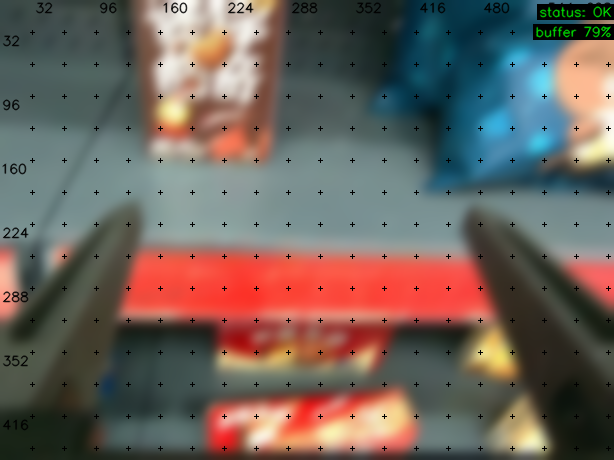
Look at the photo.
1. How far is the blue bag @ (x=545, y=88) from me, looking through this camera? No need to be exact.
roughly 295 mm
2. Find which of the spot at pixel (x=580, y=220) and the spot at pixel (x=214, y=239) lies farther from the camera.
the spot at pixel (x=580, y=220)
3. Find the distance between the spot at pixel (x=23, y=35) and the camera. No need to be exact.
roughly 410 mm
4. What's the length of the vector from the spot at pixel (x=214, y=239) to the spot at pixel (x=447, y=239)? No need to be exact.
roughly 149 mm
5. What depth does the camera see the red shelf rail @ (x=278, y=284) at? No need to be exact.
roughly 250 mm
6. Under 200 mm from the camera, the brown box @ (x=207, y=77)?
no
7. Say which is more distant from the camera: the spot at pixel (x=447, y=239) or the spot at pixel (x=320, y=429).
the spot at pixel (x=320, y=429)
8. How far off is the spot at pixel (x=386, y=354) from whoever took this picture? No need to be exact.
roughly 709 mm
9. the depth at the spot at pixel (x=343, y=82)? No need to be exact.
roughly 502 mm
